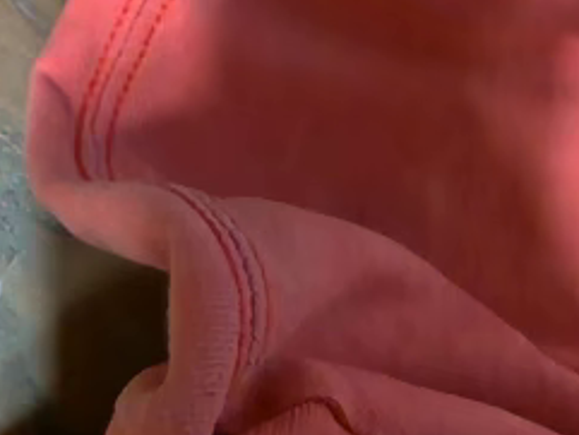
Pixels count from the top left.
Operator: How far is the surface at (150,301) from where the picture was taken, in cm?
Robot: 16.8 cm
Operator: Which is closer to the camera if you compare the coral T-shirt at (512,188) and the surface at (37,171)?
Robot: the surface at (37,171)
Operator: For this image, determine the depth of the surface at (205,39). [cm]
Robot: 15.5 cm
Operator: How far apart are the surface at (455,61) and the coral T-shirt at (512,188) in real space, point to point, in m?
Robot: 0.031 m
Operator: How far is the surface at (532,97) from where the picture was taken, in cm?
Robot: 18.0 cm
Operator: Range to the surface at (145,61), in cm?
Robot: 15.3 cm
